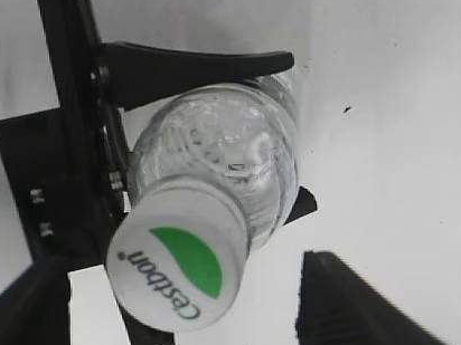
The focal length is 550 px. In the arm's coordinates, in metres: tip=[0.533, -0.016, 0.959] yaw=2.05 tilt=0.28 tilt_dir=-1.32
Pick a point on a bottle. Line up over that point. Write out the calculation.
Bottle: at (213, 166)
Spot straight below the gripper: (192, 282)
Offset right in the image ~ -0.007 m, after correcting for the viewing angle (in raw pixels, the point is right of the landing spot)
Offset up in the image ~ 0.008 m
Image right, in the arm's axes = (cos(yaw), sin(yaw)) = (cos(2.05), sin(2.05)) = (-0.461, 0.887)
Image up, in the arm's axes = (-sin(yaw), cos(yaw)) = (-0.887, -0.461)
Move = offset right * image right + offset up * image up = -0.007 * (-0.461, 0.887) + 0.008 * (-0.887, -0.461) = (-0.004, -0.010) m
New position = tip + move = (0.533, -0.016) + (-0.004, -0.010) = (0.529, -0.026) m
Length of the move = sqrt((-0.004)**2 + (-0.010)**2) = 0.011 m
Lined up to begin with (within 0.02 m)? 0.011 < 0.02, so yes
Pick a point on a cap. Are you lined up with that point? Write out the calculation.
Cap: at (178, 252)
Spot straight below the gripper: (192, 282)
Offset right in the image ~ -0.003 m
Offset up in the image ~ 0.007 m
Image right, in the arm's axes = (cos(yaw), sin(yaw)) = (cos(2.05), sin(2.05)) = (-0.461, 0.887)
Image up, in the arm's axes = (-sin(yaw), cos(yaw)) = (-0.887, -0.461)
Move = offset right * image right + offset up * image up = -0.003 * (-0.461, 0.887) + 0.007 * (-0.887, -0.461) = (-0.005, -0.006) m
New position = tip + move = (0.533, -0.016) + (-0.005, -0.006) = (0.528, -0.022) m
Length of the move = sqrt((-0.005)**2 + (-0.006)**2) = 0.008 m
Lined up (within 0.02 m)? 0.008 < 0.02, so yes
